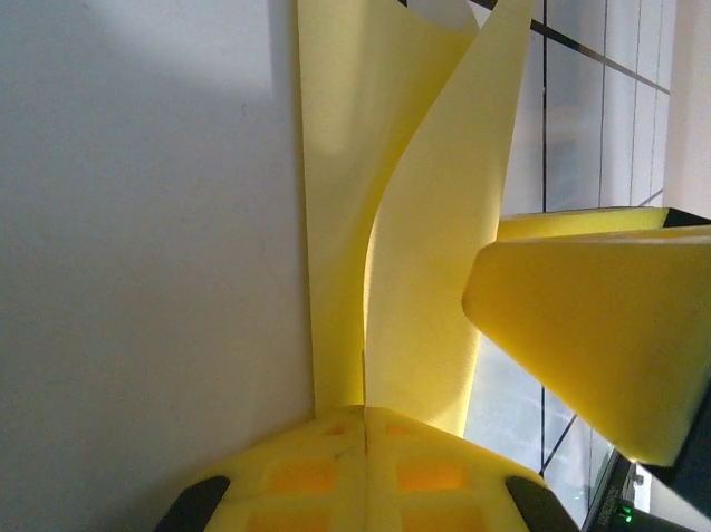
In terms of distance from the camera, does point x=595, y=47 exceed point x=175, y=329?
Yes.

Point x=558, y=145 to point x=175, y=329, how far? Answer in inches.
~7 inches.

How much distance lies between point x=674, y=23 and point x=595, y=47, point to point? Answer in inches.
~12 inches.

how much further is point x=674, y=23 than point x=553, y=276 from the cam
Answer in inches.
~15 inches.

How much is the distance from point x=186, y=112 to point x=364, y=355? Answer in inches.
~2 inches.

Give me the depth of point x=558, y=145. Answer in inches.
~8 inches.

